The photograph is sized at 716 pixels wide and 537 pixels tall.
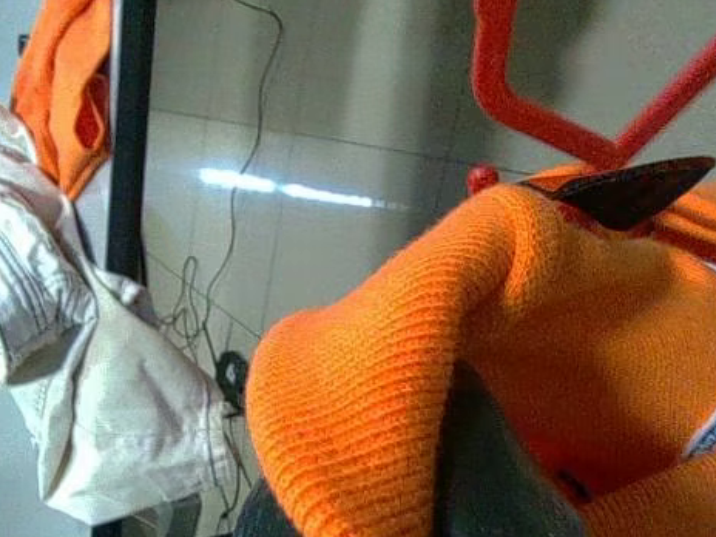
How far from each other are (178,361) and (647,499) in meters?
0.424

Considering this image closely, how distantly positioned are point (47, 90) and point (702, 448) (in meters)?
0.524

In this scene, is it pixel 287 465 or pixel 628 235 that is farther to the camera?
pixel 628 235

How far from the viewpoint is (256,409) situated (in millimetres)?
66

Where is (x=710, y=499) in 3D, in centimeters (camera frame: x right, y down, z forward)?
(5.5, 3.6, 9.7)

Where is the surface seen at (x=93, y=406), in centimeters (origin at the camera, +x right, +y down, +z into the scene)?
(-20.4, 10.6, 46.8)

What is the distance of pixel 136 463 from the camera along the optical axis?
0.468m

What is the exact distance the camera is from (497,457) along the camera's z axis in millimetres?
63

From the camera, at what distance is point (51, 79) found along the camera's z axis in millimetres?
493

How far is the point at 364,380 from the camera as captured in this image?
0.064m

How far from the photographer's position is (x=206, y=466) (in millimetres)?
481

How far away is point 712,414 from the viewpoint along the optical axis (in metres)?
0.108

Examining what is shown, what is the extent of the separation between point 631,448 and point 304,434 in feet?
0.232

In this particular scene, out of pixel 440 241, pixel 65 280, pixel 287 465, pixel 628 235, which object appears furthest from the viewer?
pixel 65 280

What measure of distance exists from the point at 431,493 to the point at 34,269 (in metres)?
0.465

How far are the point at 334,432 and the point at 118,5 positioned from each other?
18.14 inches

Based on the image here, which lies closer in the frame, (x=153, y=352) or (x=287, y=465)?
(x=287, y=465)

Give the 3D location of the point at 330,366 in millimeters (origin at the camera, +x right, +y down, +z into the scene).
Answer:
(-3, 11, 67)

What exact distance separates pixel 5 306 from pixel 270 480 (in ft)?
1.474

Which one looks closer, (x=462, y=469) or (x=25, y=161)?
(x=462, y=469)

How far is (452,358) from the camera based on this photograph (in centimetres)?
7.1

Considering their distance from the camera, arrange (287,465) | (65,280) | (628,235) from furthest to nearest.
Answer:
(65,280)
(628,235)
(287,465)

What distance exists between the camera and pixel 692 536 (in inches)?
3.69
